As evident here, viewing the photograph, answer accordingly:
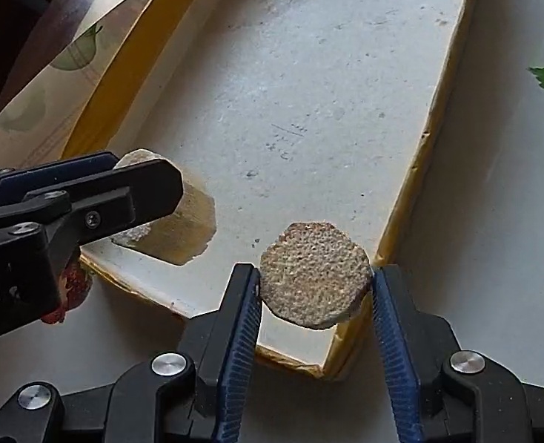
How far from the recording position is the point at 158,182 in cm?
15.2

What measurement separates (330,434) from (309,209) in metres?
0.107

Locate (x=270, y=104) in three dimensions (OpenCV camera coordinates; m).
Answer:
(-0.001, -0.067, 0.258)

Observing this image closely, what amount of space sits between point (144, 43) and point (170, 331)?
0.579 feet

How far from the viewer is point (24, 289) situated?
0.286ft

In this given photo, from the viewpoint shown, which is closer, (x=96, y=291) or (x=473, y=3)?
(x=473, y=3)

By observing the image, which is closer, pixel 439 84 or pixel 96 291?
pixel 439 84

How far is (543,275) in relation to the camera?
0.173m

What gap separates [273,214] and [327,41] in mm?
114

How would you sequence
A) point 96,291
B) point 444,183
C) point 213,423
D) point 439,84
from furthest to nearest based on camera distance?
1. point 96,291
2. point 444,183
3. point 439,84
4. point 213,423

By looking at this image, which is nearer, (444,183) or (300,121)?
(444,183)

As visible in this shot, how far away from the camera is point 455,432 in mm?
69

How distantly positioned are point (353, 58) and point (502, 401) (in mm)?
220

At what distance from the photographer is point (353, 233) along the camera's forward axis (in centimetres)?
21.2

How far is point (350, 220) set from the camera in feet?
0.703

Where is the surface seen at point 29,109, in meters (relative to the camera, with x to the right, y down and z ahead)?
(-0.178, -0.075, 0.290)

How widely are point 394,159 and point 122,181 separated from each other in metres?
0.134

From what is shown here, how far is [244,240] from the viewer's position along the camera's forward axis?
231 millimetres

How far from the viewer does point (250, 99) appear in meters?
0.265

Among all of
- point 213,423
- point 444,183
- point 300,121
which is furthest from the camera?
point 300,121

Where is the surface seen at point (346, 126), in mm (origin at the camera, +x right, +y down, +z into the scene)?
(39, -50, 234)

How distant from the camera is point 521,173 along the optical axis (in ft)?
0.634

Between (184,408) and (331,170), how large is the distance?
16.6 cm
